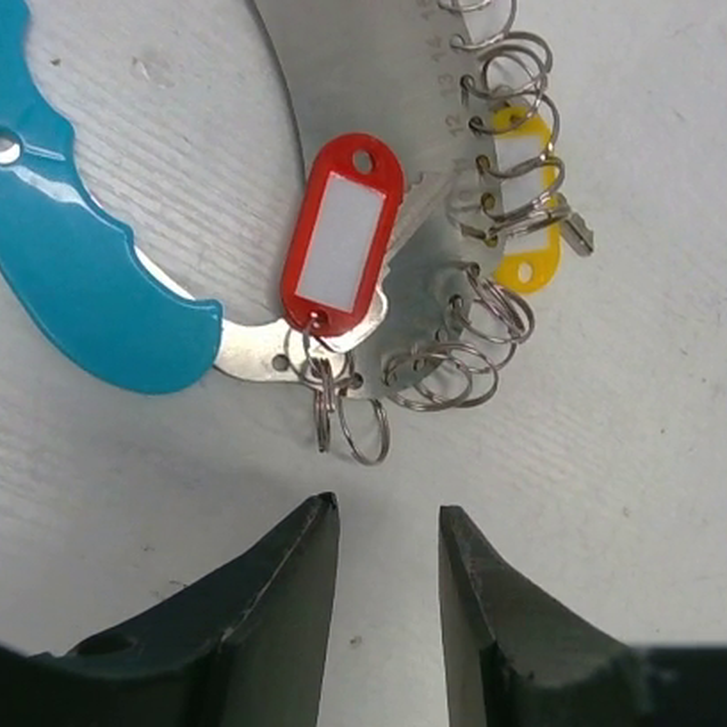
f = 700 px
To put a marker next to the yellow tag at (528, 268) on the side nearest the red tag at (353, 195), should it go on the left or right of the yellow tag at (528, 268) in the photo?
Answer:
left
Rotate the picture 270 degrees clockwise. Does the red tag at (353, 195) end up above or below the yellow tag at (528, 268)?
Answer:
below
